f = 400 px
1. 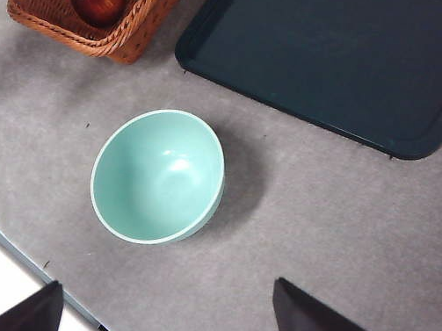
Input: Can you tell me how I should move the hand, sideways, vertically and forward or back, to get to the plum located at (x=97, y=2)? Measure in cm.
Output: 7.8 centimeters left, 11.5 centimeters up and 38.8 centimeters forward
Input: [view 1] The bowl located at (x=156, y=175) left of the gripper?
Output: yes
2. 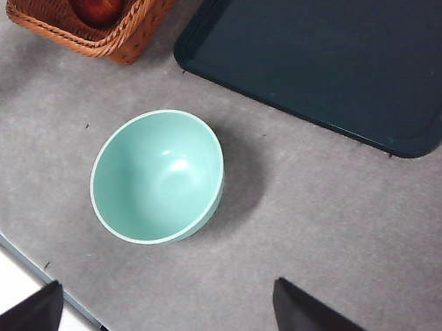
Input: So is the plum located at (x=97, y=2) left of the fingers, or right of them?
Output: left
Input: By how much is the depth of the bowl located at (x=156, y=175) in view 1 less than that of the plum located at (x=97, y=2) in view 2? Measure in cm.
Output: 6.1 centimeters
